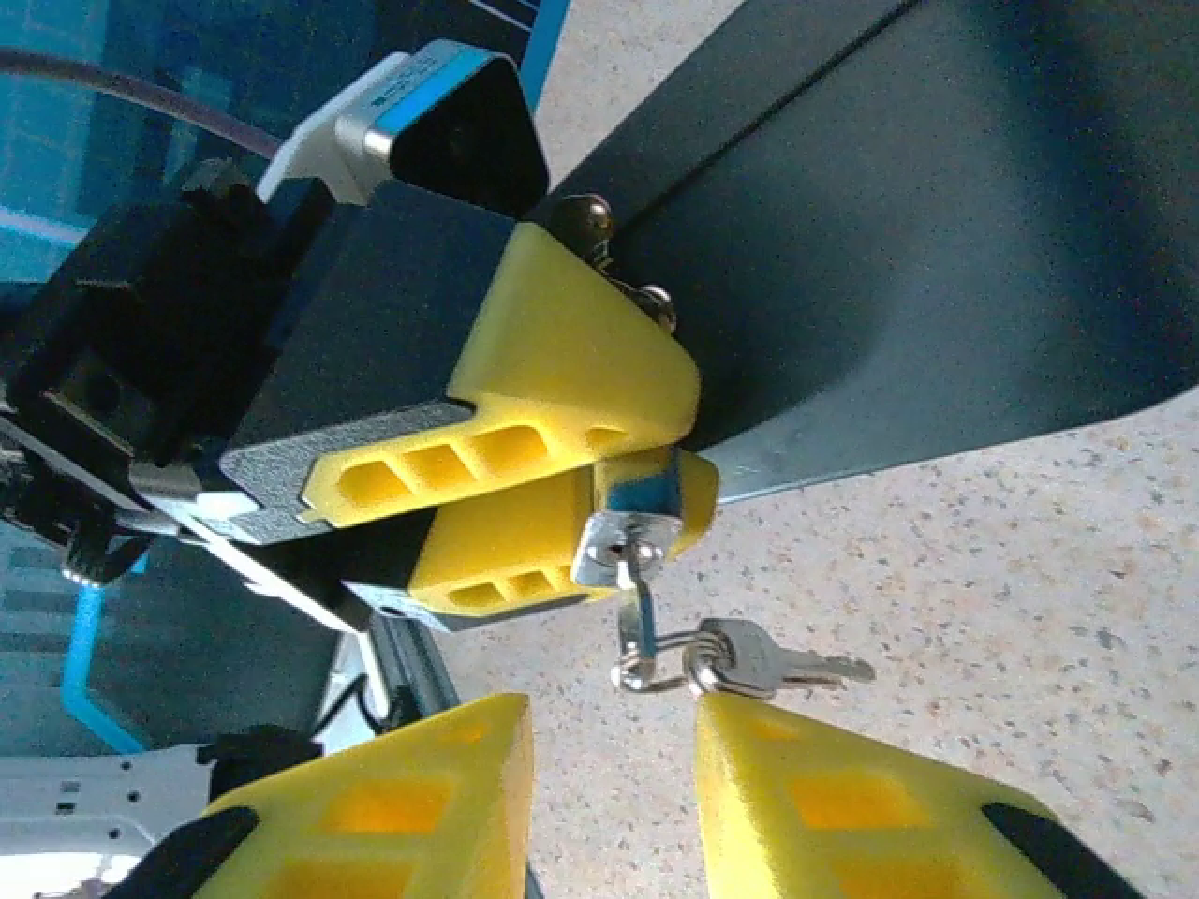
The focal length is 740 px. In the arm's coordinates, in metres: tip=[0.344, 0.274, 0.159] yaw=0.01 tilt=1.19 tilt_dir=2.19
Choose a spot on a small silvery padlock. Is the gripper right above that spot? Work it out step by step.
Small silvery padlock: at (628, 530)
Going straight down, the gripper lands at: (1138, 742)
Error right in the picture ≈ -0.014 m
Error up in the picture ≈ 0.032 m
Picture right, in the arm's axes = (cos(yaw), sin(yaw)) = (cos(0.01), sin(0.01)) = (1.000, 0.010)
Picture up, in the arm's axes = (-sin(yaw), cos(yaw)) = (-0.010, 1.000)
Move = error right × picture right + error up × picture up = -0.014 × (1.000, 0.010) + 0.032 × (-0.010, 1.000) = (-0.014, 0.032) m
Goal = tip + move = (0.344, 0.274) + (-0.014, 0.032) = (0.330, 0.306) m
Distance to move = √((-0.014)² + 0.032²) = 0.035 m
Lined up (within 0.02 m)? 0.035 ≥ 0.02, so no
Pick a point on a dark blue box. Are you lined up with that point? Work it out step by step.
Dark blue box: at (937, 244)
Going straight down, the gripper lands at: (1138, 742)
Error right in the picture ≈ 0.044 m (measured in the arm's xy plane; from this camera angle, the point appears left of the landing spot)
Error up in the picture ≈ 0.057 m
Picture right, in the arm's axes = (cos(yaw), sin(yaw)) = (cos(0.01), sin(0.01)) = (1.000, 0.010)
Picture up, in the arm's axes = (-sin(yaw), cos(yaw)) = (-0.010, 1.000)
Move = error right × picture right + error up × picture up = 0.044 × (1.000, 0.010) + 0.057 × (-0.010, 1.000) = (0.043, 0.057) m
Goal = tip + move = (0.344, 0.274) + (0.043, 0.057) = (0.387, 0.331) m
Distance to move = √(0.043² + 0.057²) = 0.071 m
Lined up (within 0.02 m)? 0.071 ≥ 0.02, so no
